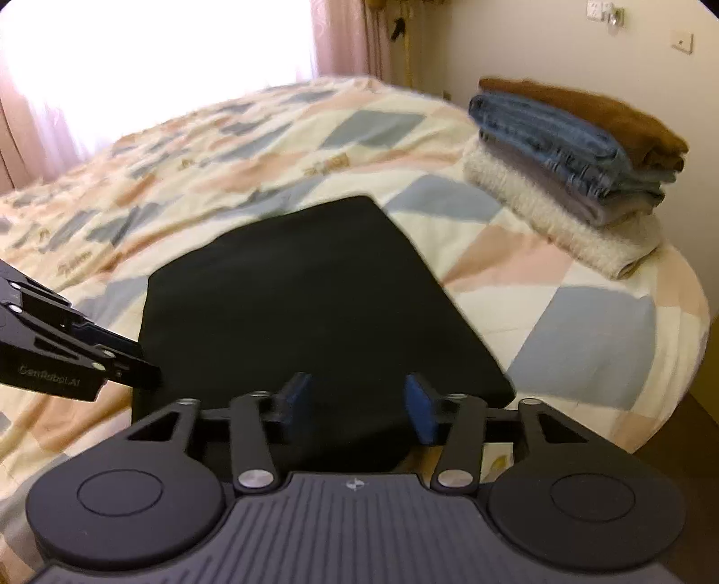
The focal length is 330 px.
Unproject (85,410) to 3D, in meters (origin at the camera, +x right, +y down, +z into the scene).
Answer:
(-0.247, 0.094, 0.219)

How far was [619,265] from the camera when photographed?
10.80 inches

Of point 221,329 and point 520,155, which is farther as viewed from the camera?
point 520,155

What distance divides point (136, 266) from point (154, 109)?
65.26 inches

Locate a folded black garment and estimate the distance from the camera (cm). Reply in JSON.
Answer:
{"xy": [309, 306], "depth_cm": 22.5}

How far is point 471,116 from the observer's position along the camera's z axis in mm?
395

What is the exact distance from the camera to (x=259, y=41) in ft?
4.45

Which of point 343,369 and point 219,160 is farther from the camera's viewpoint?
point 219,160

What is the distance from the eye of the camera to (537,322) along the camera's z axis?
23.9 centimetres

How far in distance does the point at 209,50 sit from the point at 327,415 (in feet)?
6.48

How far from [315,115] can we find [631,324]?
2.144ft

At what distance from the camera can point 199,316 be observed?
0.23 m

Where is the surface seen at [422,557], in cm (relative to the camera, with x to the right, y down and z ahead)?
(0.9, 3.7, 3.9)

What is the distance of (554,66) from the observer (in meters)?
1.01

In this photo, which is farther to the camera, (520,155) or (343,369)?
(520,155)

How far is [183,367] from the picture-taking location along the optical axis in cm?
20.4

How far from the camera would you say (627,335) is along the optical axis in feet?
0.72

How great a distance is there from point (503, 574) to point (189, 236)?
0.46m
